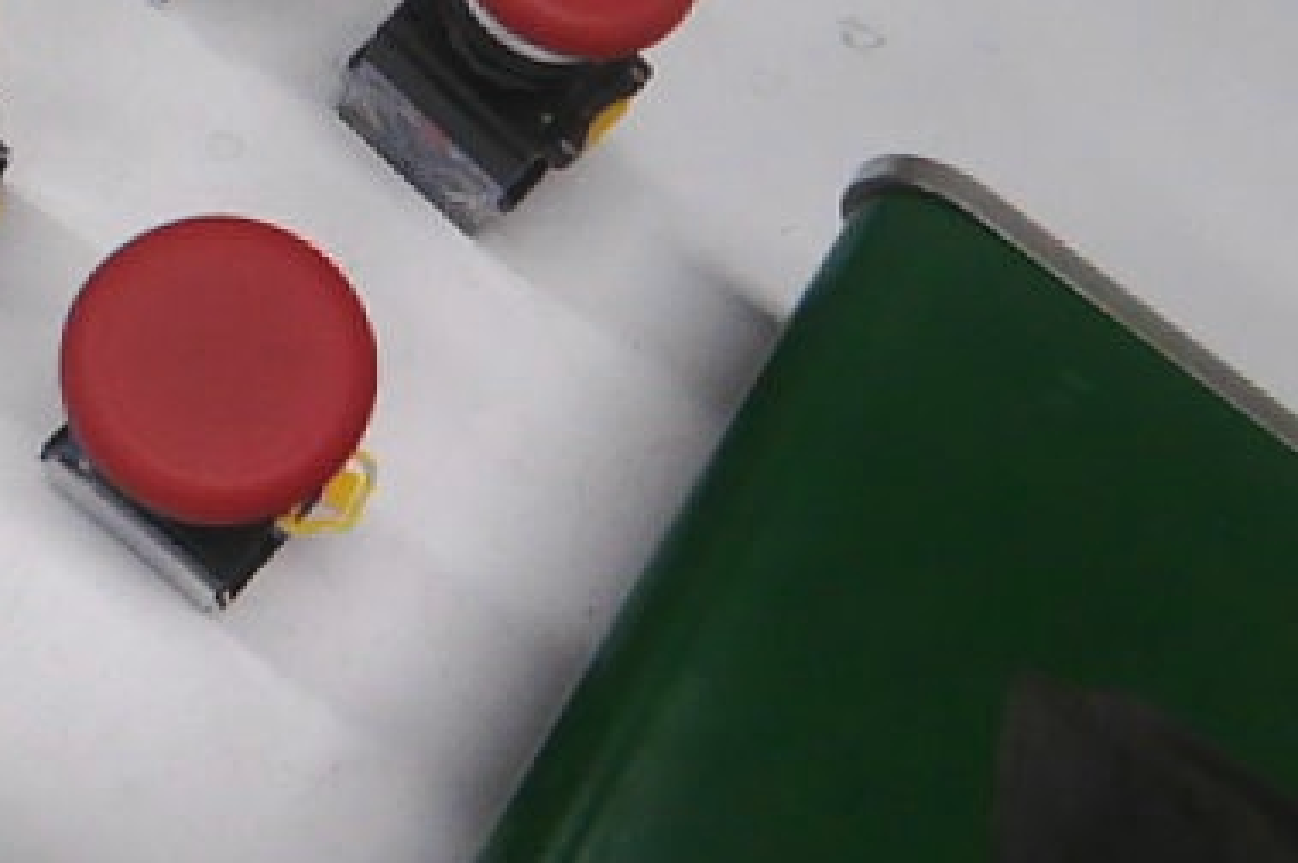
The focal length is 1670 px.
If x were measured leftward from the right edge, which of the red button at pixel (217,340) and the image centre would have the higher x, the centre or the object? The object.
Is a leftward sweep from the image centre the one that risks meeting the red button at pixel (217,340)? Yes.
